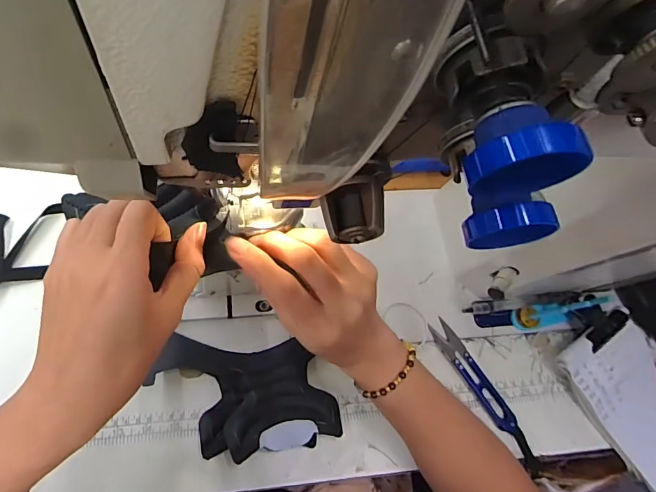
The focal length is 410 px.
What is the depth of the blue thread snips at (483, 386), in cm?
42.2
